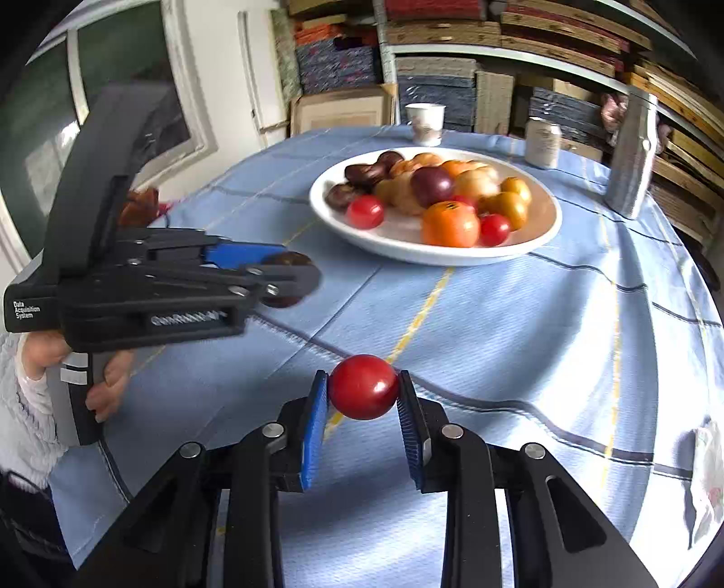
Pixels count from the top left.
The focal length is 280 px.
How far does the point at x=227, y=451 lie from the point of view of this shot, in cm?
7.1
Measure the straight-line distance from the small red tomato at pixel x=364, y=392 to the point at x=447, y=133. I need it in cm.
62.0
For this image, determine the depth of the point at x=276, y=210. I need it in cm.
32.8
